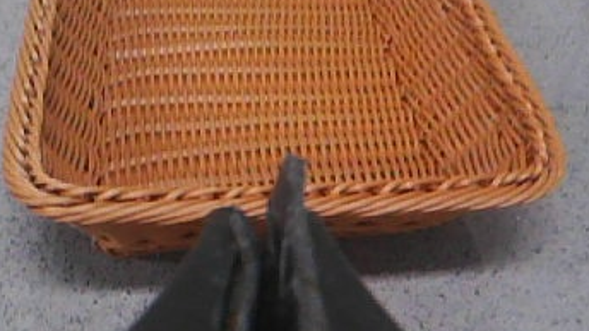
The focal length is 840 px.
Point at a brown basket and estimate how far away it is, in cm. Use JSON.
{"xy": [271, 31], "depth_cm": 51.7}
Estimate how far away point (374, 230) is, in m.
0.398
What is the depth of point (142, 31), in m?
0.509
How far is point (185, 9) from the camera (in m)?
0.529
